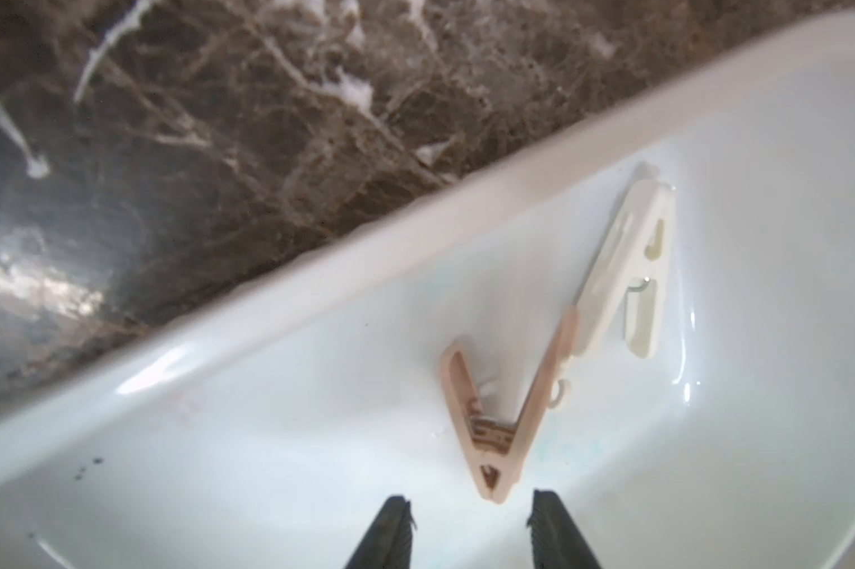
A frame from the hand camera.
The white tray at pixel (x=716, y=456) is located 115 millimeters from the end effector's fingertips.
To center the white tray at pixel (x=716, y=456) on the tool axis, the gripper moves 99 millimeters right and 34 millimeters down.
